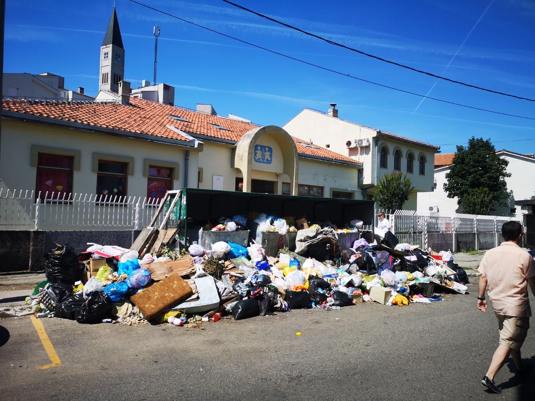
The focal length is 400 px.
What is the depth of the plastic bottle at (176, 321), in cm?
635.2
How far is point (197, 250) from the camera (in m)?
9.281
